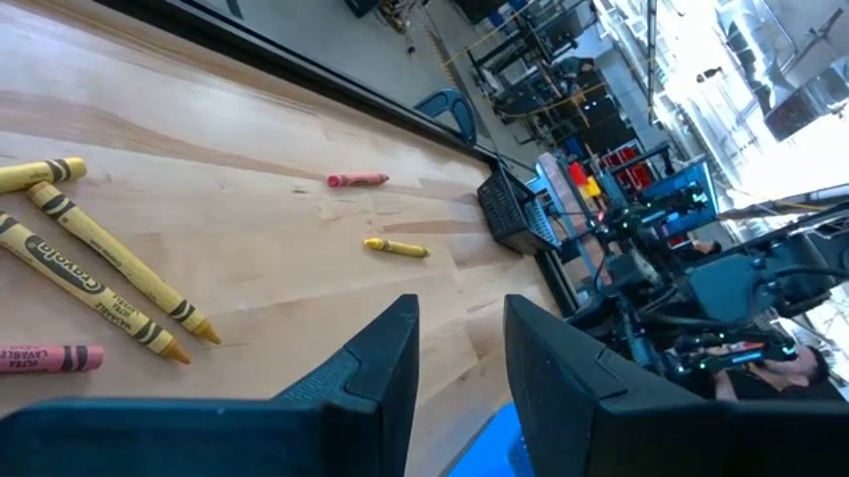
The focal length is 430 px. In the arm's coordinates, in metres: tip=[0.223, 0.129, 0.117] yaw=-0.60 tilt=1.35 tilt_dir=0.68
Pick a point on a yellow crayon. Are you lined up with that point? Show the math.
Yellow crayon: pixel (48, 198)
Spot straight below the gripper: (177, 457)
Gap right in the picture ≈ -0.092 m
Gap up in the picture ≈ 0.065 m
Picture right, in the arm's axes = (cos(yaw), sin(yaw)) = (cos(-0.60), sin(-0.60)) = (0.825, -0.565)
Picture up, in the arm's axes = (-sin(yaw), cos(yaw)) = (0.565, 0.825)
Move = gap right * picture right + gap up * picture up = -0.092 * (0.825, -0.565) + 0.065 * (0.565, 0.825) = (-0.039, 0.106) m
Target = tip + move = (0.223, 0.129) + (-0.039, 0.106) = (0.184, 0.235) m
Length of the move = sqrt((-0.039)^2 + 0.106^2) = 0.113 m
Lined up (within 0.02 m)? 0.113 >= 0.02, so no
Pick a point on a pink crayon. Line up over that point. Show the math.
Pink crayon: pixel (24, 358)
Spot straight below the gripper: (177, 457)
Gap right in the picture ≈ -0.063 m
Gap up in the picture ≈ 0.009 m
Picture right, in the arm's axes = (cos(yaw), sin(yaw)) = (cos(-0.60), sin(-0.60)) = (0.825, -0.565)
Picture up, in the arm's axes = (-sin(yaw), cos(yaw)) = (0.565, 0.825)
Move = gap right * picture right + gap up * picture up = -0.063 * (0.825, -0.565) + 0.009 * (0.565, 0.825) = (-0.047, 0.043) m
Target = tip + move = (0.223, 0.129) + (-0.047, 0.043) = (0.176, 0.172) m
Length of the move = sqrt((-0.047)^2 + 0.043^2) = 0.064 m
Lined up to begin with (within 0.02 m)? 0.064 >= 0.02, so no
